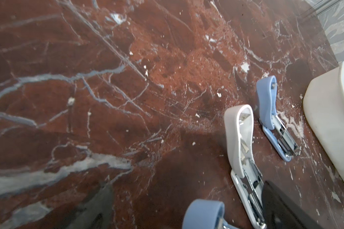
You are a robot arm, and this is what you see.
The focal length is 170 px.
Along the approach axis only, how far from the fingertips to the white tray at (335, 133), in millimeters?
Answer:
Roughly 143 millimeters.
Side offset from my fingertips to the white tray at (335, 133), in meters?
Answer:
0.234 meters to the right, approximately.
